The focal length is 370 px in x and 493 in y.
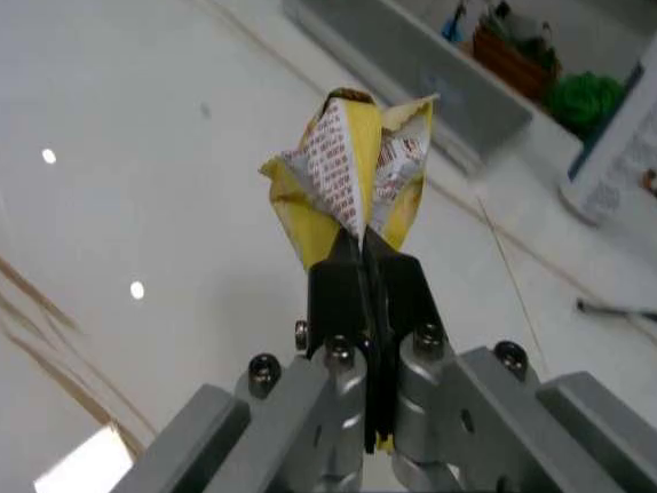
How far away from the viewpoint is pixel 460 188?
362 millimetres

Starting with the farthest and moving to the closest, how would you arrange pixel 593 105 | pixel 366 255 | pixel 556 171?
pixel 593 105, pixel 556 171, pixel 366 255

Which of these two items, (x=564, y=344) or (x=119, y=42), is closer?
(x=564, y=344)

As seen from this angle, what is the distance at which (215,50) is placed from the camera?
384 millimetres

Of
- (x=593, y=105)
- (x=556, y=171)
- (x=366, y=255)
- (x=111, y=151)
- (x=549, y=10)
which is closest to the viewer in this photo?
(x=366, y=255)

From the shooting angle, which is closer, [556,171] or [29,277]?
[29,277]

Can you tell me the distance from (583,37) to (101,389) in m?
2.296

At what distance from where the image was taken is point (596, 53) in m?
1.820

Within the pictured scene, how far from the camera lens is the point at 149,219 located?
0.784 ft

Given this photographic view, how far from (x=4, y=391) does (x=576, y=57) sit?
2333mm

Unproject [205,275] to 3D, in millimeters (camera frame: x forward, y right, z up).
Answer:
(227, -76, -13)

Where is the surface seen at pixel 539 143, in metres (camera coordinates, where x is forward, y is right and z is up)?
(0.473, 0.266, 0.097)

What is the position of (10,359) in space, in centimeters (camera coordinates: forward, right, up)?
(17.1, -15.1, -4.0)

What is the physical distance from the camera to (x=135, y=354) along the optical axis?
18.9cm

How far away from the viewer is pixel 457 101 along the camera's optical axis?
0.432m

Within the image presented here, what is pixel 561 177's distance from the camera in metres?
0.406

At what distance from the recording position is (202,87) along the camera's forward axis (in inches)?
13.36

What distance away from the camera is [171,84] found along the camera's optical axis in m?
0.329

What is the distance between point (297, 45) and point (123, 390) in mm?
358

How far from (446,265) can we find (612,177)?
0.201 m

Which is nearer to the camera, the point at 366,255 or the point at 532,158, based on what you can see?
the point at 366,255

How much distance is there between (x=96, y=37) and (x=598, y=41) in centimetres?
218.7

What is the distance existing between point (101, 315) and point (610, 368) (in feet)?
1.128
